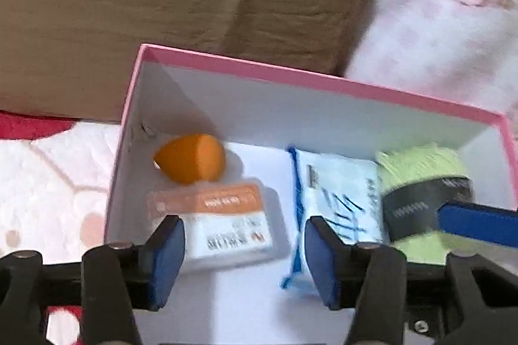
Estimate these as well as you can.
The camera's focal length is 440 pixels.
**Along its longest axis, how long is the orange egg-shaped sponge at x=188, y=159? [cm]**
5.1

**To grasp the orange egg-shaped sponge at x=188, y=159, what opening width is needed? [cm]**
3.5

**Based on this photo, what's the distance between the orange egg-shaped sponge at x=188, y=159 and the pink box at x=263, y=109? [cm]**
6.4

